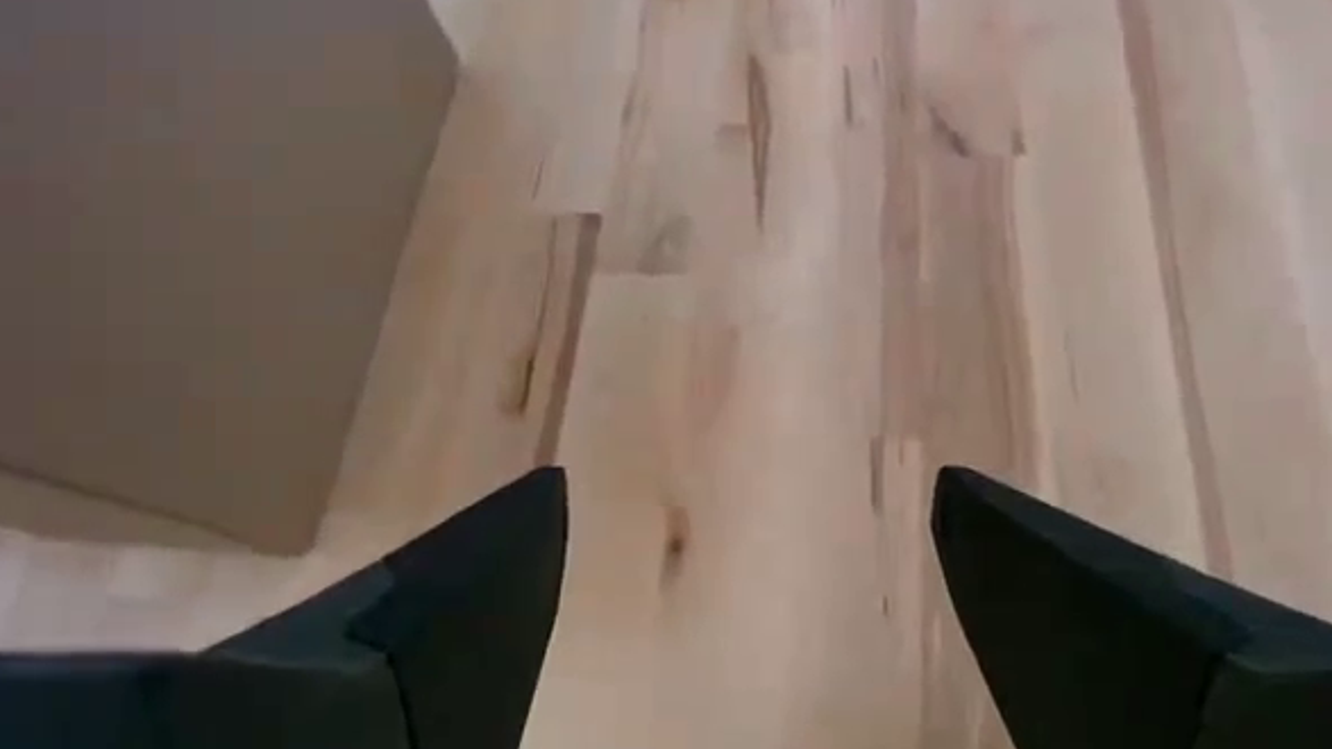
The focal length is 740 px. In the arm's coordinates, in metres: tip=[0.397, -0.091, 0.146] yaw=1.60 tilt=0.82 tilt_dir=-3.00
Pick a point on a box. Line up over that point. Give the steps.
Box: at (191, 212)
Spot straight below the gripper: (784, 641)
Error right in the image ≈ -0.158 m
Error up in the image ≈ 0.104 m
Image right, in the arm's axes = (cos(yaw), sin(yaw)) = (cos(1.60), sin(1.60)) = (-0.029, 1.000)
Image up, in the arm's axes = (-sin(yaw), cos(yaw)) = (-1.000, -0.029)
Move = error right * image right + error up * image up = -0.158 * (-0.029, 1.000) + 0.104 * (-1.000, -0.029) = (-0.099, -0.161) m
Goal = tip + move = (0.397, -0.091) + (-0.099, -0.161) = (0.298, -0.252) m
Length of the move = sqrt((-0.099)^2 + (-0.161)^2) = 0.189 m
Lined up already (within 0.02 m)? 0.189 >= 0.02, so no
